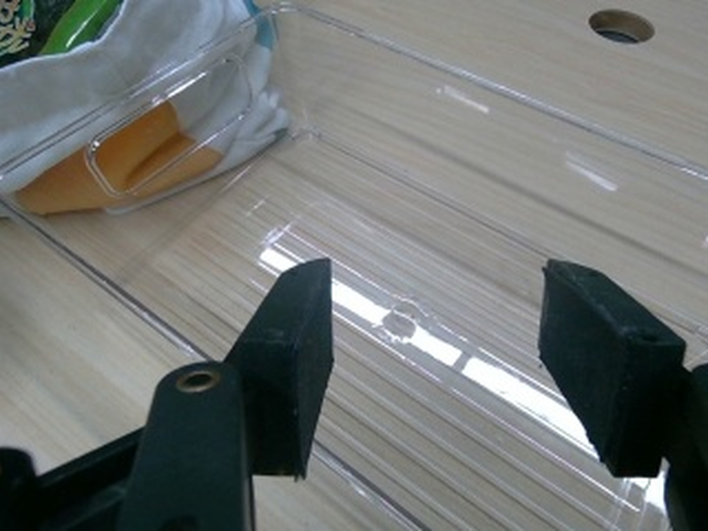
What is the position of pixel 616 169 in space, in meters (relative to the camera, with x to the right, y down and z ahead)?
(0.153, -0.056, 0.268)

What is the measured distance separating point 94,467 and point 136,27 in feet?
0.597

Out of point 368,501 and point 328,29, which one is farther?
point 328,29

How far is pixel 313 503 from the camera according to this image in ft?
0.592

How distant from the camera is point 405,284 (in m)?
0.232

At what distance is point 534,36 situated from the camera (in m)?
0.349

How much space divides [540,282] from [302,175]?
14.3 centimetres

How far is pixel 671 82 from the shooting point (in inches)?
12.20

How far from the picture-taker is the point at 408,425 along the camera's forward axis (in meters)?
0.194

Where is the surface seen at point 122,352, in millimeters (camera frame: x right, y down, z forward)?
(-102, 39, 223)

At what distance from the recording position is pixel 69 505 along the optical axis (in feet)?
0.215

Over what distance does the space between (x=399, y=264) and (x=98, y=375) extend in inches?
5.63

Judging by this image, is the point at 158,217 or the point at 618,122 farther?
the point at 618,122

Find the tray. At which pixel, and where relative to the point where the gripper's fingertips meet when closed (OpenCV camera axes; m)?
(613, 186), offset (0.128, -0.051, 0.149)

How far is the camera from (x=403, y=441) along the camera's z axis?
0.190m

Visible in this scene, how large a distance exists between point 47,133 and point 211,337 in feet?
0.349

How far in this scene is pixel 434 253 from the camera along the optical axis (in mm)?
241
